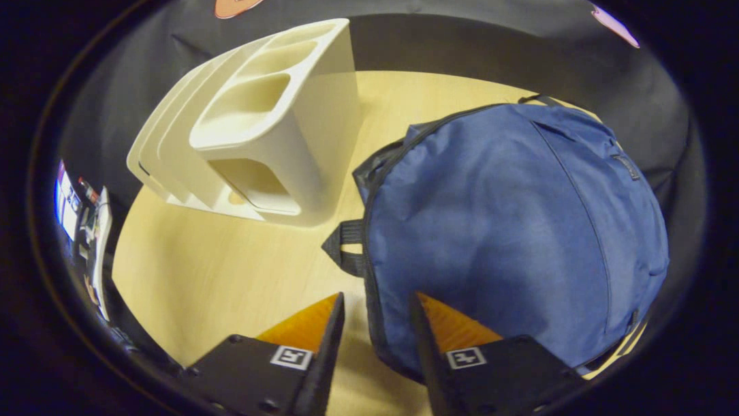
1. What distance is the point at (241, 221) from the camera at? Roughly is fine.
12 inches
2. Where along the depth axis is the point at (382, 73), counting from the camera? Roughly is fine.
20 inches
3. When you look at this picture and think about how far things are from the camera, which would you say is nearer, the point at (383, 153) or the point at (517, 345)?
the point at (517, 345)
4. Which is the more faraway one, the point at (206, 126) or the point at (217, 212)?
the point at (217, 212)
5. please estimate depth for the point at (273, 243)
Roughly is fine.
11 inches
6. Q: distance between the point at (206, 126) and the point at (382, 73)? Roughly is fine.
20 inches
